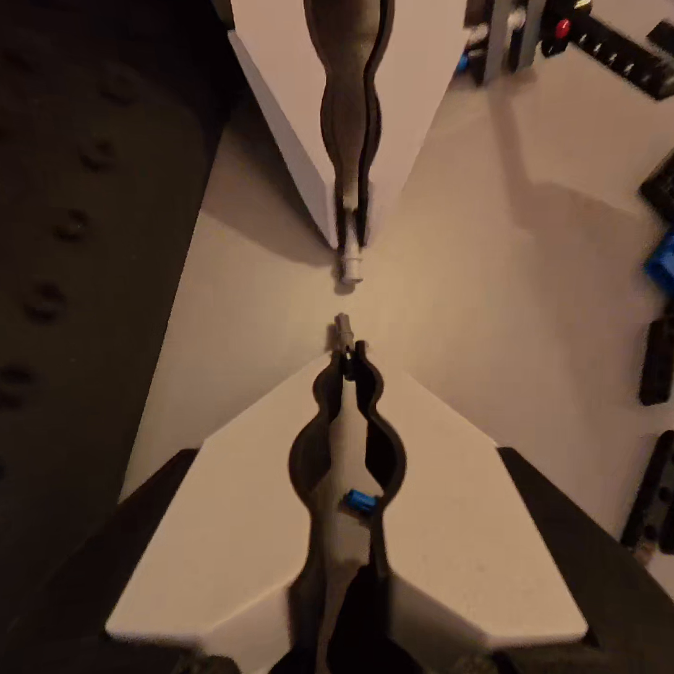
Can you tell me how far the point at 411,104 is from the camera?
14.6 centimetres

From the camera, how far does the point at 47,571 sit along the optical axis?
0.351 feet

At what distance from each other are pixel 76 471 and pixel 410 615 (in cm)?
8.9

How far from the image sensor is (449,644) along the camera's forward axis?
62 mm

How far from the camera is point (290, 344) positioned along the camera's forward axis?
16.0 centimetres

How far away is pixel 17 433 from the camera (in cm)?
11.2

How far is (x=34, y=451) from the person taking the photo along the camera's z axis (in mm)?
112

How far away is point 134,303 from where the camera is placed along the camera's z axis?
5.30 inches

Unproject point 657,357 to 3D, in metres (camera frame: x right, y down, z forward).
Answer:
(0.128, 0.010, 0.197)

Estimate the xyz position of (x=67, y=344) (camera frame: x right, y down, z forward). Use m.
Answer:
(-0.065, 0.003, 0.122)

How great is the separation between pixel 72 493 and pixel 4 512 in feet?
0.04

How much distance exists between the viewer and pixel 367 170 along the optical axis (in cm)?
15.4

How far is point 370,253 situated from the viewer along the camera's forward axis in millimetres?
180

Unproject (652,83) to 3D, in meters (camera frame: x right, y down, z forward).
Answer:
(0.103, -0.081, 0.174)
